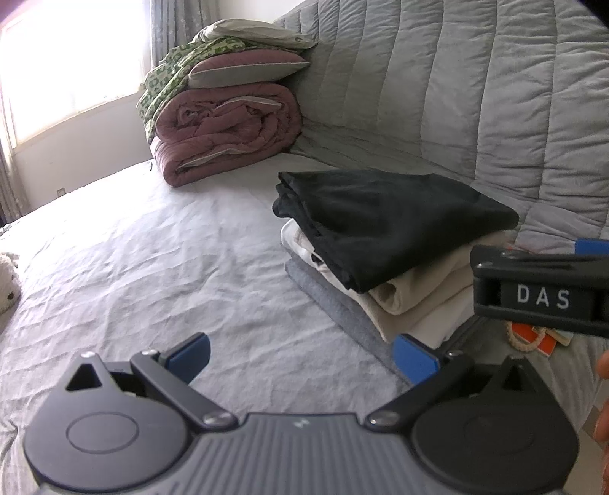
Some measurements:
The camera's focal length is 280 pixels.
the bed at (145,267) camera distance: 47.1 centimeters
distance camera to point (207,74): 69.6 centimeters
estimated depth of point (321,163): 79.6 centimeters
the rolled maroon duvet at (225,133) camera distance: 85.2 centimeters
